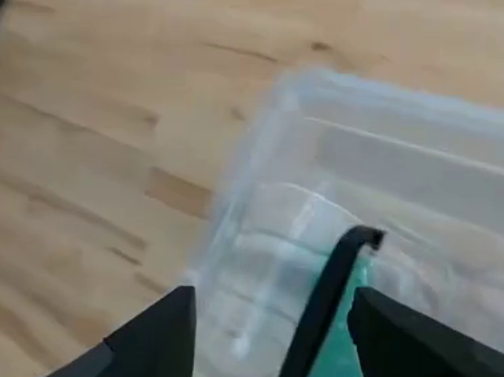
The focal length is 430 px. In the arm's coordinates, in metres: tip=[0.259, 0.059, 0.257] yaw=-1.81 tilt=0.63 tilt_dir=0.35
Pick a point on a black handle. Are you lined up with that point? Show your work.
Black handle: at (321, 321)
Spot straight below the gripper: (336, 299)
Error right in the image ~ -0.007 m
Error up in the image ~ -0.010 m
Image right, in the arm's axes = (cos(yaw), sin(yaw)) = (cos(-1.81), sin(-1.81)) = (-0.237, -0.972)
Image up, in the arm's axes = (-sin(yaw), cos(yaw)) = (0.972, -0.237)
Move = error right * image right + error up * image up = -0.007 * (-0.237, -0.972) + (-0.010) * (0.972, -0.237) = (-0.008, 0.009) m
Target = tip + move = (0.259, 0.059) + (-0.008, 0.009) = (0.251, 0.068) m
Length of the move = sqrt((-0.008)**2 + 0.009**2) = 0.012 m
Lined up (within 0.02 m)? 0.012 < 0.02, so yes
